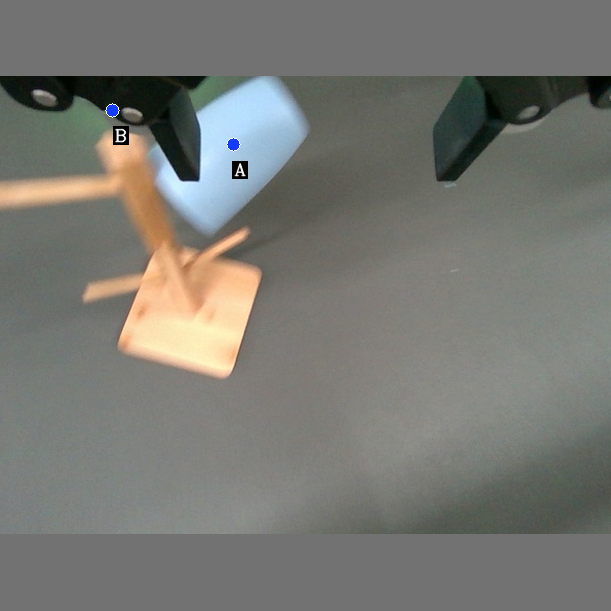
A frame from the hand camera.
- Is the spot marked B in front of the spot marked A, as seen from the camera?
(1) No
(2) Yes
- 2
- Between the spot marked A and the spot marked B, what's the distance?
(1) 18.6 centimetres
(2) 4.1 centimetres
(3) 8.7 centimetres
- 1
